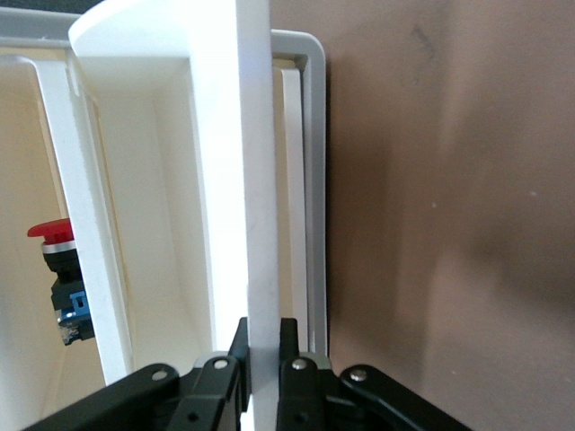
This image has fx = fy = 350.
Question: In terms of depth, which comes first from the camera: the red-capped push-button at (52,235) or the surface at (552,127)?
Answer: The closer one is the surface at (552,127).

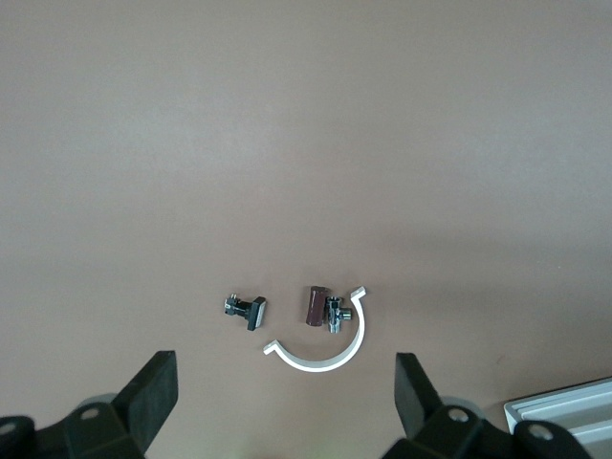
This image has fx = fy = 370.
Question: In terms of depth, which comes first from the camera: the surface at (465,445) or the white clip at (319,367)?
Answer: The closer one is the surface at (465,445).

